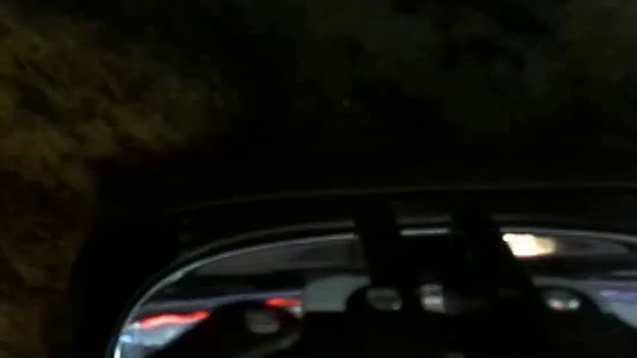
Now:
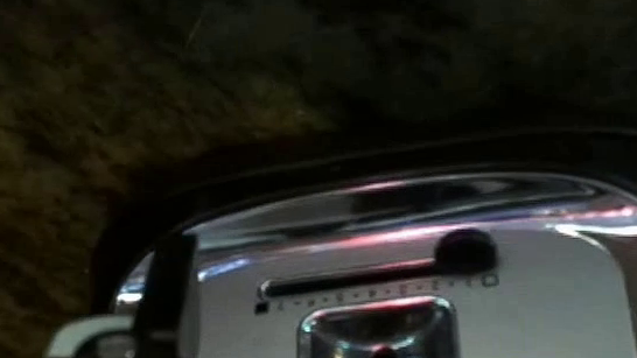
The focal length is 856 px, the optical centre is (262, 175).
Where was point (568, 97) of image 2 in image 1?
[634, 123]
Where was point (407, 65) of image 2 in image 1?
[476, 68]
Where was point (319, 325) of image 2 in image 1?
moved
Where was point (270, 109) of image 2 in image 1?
[313, 95]
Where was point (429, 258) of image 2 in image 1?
moved
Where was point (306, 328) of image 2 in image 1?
moved
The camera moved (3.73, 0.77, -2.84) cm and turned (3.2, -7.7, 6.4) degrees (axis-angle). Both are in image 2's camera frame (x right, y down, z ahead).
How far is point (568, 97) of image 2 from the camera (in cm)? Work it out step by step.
Same point in image 1: (634, 123)
Lens distortion: small
Corrected for the turn = (634, 123) rotated by (-3.2, 7.7, -6.4) degrees = (772, 118)
Shift in x = 772 − 568 = 204 px
Pixels from centre = 772 − 262 = 510 px
Depth = (focal length × move right − pixels from centre × move ahead) / shift = (856 × 3.73 − 510 × (-2.84)) / 204 = (3192.88 − (-1448.4)) / 204 = 4641.28 / 204 = 22.8 cm
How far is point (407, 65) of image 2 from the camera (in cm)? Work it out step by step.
Same point in image 1: (476, 68)
Lens distortion: small
Corrected for the turn = (476, 68) rotated by (-3.2, 7.7, -6.4) degrees = (590, 82)
Shift in x = 590 − 407 = 183 px
Pixels from centre = 590 − 262 = 328 px
Depth = (focal length × move right − pixels from centre × move ahead) / shift = (856 × 3.73 − 328 × (-2.84)) / 183 = (3192.88 − (-931.52)) / 183 = 4124.4 / 183 = 22.5 cm
